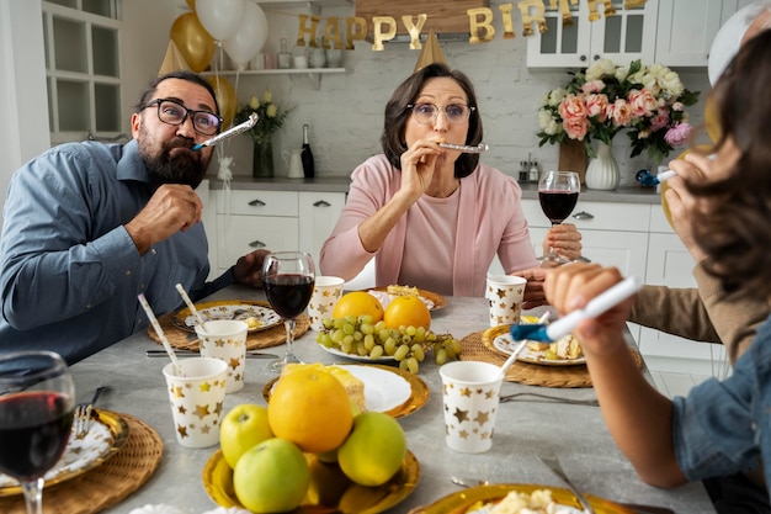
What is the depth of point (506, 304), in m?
1.451
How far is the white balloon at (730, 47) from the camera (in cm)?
231.8
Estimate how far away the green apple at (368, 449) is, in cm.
76.3
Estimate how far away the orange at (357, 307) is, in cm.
135.8
